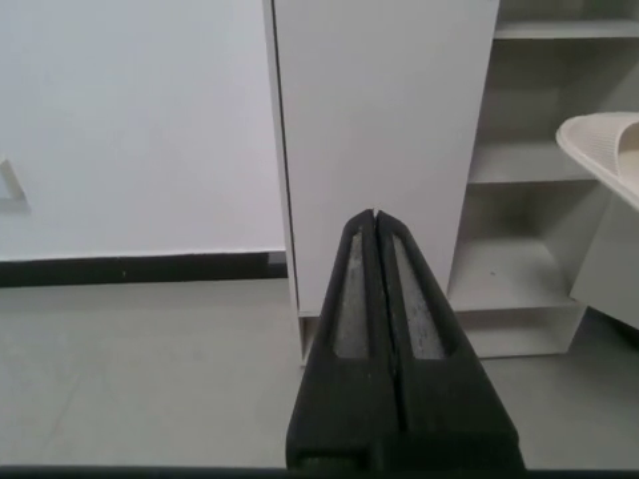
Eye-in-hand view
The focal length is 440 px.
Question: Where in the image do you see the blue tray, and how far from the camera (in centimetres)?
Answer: Not in frame

Question: Where in the image can you see the cabinet?
Answer: column 380, row 133

